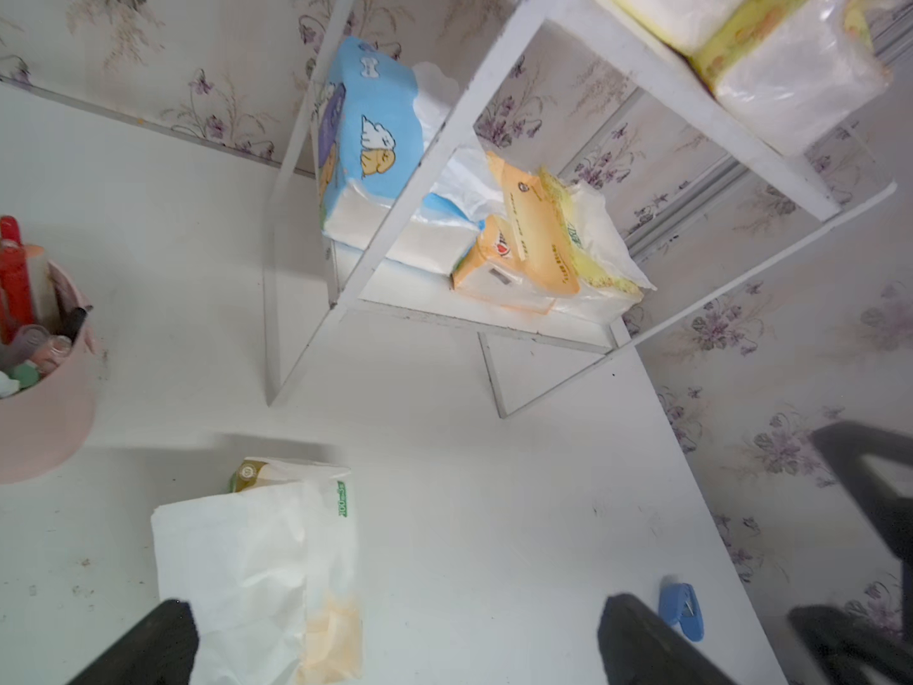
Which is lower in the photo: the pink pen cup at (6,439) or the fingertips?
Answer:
the fingertips
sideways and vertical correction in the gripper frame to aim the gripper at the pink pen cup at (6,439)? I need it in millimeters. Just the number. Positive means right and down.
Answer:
(-209, 42)
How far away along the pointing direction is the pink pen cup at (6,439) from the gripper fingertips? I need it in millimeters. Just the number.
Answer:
124
